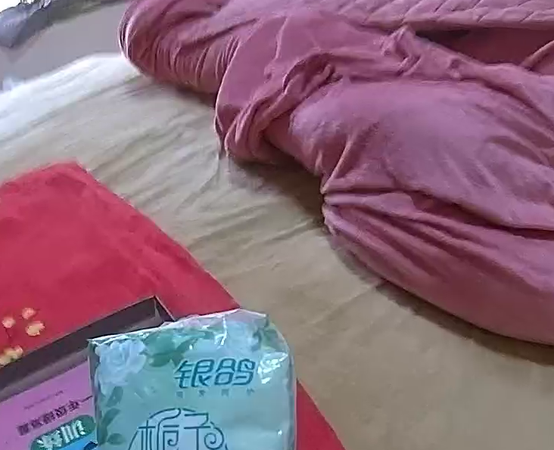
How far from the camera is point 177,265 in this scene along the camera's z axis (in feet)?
1.376

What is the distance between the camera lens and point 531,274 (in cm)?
30.2

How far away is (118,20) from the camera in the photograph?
2.675 metres

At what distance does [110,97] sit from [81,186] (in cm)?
55.2

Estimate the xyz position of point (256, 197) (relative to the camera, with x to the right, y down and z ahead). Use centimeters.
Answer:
(-2.3, -3.2, 54.1)

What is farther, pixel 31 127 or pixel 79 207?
pixel 31 127

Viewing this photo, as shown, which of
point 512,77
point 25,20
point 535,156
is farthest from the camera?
point 25,20

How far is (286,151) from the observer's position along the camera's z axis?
0.531 meters

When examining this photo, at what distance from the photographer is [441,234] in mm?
332

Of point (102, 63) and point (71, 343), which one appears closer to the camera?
point (71, 343)

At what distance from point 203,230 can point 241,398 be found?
402 millimetres

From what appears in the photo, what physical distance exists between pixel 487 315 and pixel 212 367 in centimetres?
28.2

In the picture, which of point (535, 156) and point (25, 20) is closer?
point (535, 156)

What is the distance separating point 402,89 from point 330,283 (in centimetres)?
18.8

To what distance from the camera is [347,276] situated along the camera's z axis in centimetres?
39.8

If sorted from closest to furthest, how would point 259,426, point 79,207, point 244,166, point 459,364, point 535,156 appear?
point 259,426
point 459,364
point 535,156
point 79,207
point 244,166

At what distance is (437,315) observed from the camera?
35.2 cm

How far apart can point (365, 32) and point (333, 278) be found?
40.3 cm

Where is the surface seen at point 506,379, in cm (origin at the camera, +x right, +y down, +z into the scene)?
(17.2, 9.9, 29.7)

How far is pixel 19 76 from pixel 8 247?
97.70 inches

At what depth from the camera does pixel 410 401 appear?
28.6 cm

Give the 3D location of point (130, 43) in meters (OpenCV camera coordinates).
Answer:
(-0.290, -0.408, 0.920)

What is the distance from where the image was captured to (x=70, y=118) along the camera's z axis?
0.960 m
